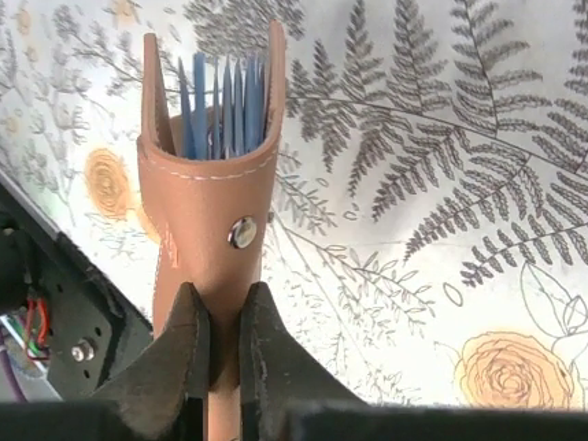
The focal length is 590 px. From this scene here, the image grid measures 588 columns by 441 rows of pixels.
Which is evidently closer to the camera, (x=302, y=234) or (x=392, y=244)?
(x=392, y=244)

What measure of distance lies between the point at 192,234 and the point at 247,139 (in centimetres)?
2.2

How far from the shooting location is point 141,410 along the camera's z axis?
71mm

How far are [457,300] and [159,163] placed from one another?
137 mm

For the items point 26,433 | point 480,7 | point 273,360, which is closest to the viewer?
point 26,433

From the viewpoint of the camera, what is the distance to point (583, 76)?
0.172m

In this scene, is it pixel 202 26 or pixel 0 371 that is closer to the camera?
pixel 202 26

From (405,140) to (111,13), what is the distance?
0.159m

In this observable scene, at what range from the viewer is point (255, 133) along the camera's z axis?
118 mm

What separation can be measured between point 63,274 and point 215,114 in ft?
0.856

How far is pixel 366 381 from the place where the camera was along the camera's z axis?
0.243 metres

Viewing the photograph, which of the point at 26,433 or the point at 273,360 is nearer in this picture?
the point at 26,433

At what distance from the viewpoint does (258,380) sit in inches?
3.34

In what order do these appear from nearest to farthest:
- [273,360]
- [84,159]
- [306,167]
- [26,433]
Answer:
[26,433] < [273,360] < [306,167] < [84,159]

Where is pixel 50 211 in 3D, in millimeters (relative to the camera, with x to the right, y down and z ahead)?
(-151, -6, 353)

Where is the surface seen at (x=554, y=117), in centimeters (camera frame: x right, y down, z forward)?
(7.4, -3.0, 17.9)

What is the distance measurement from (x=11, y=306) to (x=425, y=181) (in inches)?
10.92

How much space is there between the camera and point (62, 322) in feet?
1.182

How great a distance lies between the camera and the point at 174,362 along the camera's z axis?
91 millimetres

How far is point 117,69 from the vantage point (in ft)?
0.929

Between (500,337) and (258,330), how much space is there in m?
0.126

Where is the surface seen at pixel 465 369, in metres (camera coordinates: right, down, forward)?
(0.060, 0.053, 0.217)

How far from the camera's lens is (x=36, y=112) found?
13.12 inches
